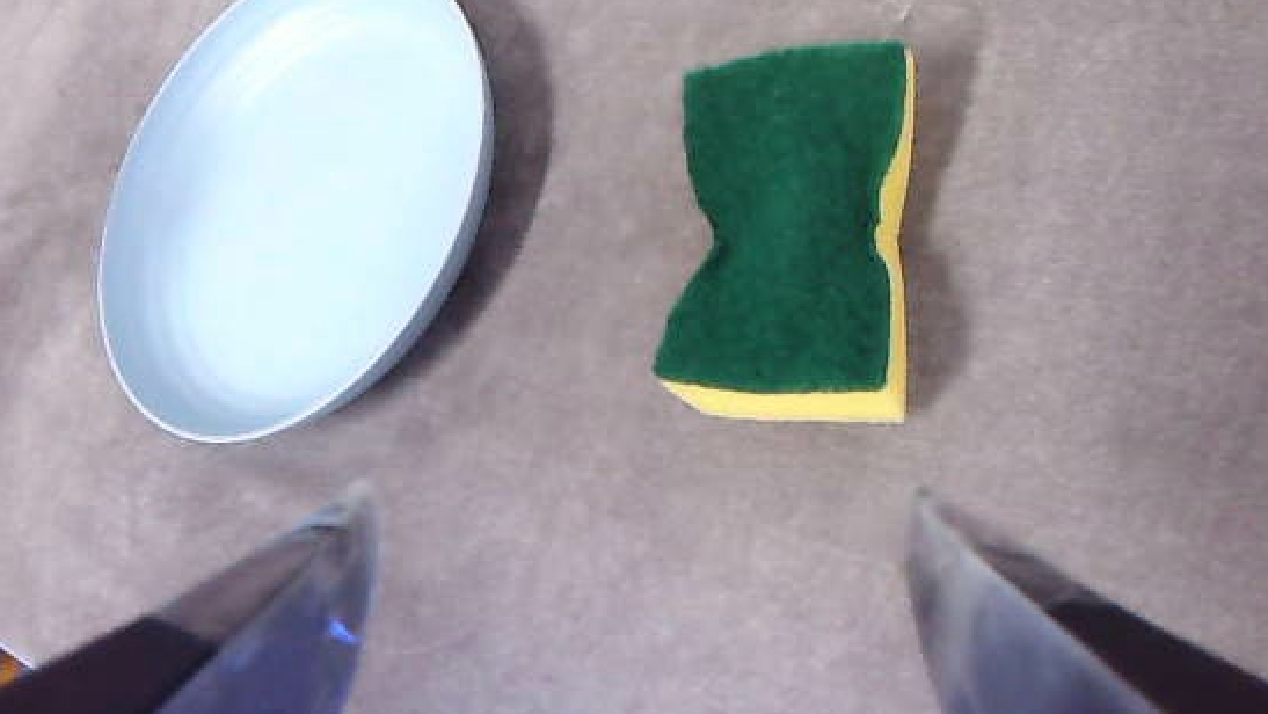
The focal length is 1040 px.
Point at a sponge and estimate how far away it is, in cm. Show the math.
Pixel: (789, 321)
Edge pixels: (780, 419), (790, 50)
Apparent span = sqrt((790 - 780)**2 + (419 - 50)**2) = 369 px
Real span ~ 10.5 cm
Depth = focal length * real span / apparent span = 1040 * 10.5 / 369 = 29.6 cm
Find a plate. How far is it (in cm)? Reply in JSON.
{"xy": [297, 198], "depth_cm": 42.3}
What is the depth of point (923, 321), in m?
0.292
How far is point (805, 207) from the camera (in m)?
0.286
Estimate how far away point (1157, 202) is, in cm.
27.0
